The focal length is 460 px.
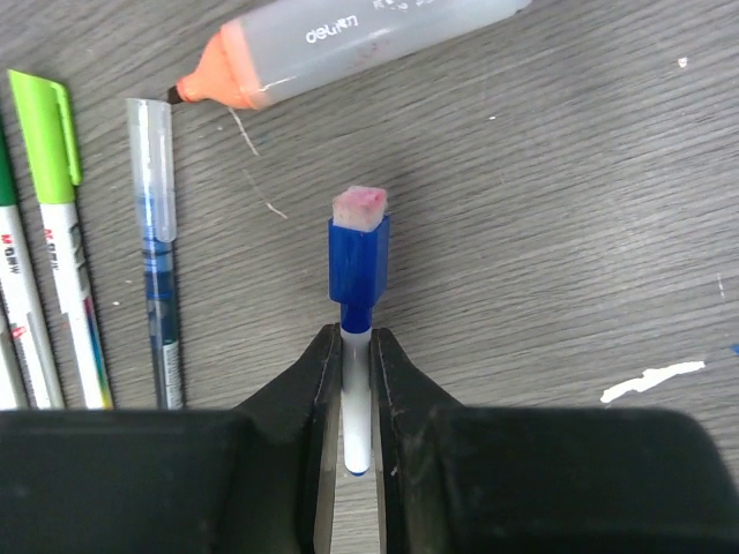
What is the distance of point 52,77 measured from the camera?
14.8 centimetres

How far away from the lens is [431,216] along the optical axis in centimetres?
13.9

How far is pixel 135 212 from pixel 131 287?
0.029m

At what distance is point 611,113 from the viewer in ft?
0.396

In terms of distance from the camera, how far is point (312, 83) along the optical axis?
124 mm

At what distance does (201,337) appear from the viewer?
0.170m

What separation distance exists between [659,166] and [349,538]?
0.177 meters

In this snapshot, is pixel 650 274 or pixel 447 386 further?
pixel 447 386

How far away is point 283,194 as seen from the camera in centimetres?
14.6

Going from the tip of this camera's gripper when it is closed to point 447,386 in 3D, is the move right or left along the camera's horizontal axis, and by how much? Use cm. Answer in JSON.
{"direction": "right", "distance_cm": 3.1}

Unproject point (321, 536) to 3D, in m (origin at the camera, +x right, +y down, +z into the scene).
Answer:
(-0.007, 0.043, 0.076)

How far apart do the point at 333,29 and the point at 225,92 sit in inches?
1.39

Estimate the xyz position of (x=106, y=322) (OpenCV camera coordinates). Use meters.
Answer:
(-0.101, 0.016, 0.177)

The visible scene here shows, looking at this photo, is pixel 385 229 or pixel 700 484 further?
pixel 385 229

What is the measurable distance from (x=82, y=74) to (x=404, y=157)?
0.109 meters

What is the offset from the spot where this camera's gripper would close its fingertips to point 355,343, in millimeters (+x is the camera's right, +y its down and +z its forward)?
(0, 0, -19)

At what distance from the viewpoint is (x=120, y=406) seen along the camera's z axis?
0.190m

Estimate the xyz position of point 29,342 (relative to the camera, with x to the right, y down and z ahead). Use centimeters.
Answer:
(-13.2, 2.4, 17.7)

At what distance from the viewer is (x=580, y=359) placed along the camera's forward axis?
145 millimetres

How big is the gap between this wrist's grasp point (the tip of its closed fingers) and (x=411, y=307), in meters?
0.020

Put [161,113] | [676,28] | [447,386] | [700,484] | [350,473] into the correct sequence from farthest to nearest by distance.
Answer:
[350,473]
[447,386]
[161,113]
[676,28]
[700,484]

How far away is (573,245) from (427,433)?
0.113 m

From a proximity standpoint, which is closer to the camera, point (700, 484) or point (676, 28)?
point (700, 484)

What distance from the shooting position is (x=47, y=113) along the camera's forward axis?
0.144m

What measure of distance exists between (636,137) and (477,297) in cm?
6.2

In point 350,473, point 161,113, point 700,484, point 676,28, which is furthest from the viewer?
point 350,473

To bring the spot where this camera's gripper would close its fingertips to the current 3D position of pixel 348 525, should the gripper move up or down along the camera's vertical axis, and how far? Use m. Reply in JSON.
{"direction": "down", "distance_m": 0.083}
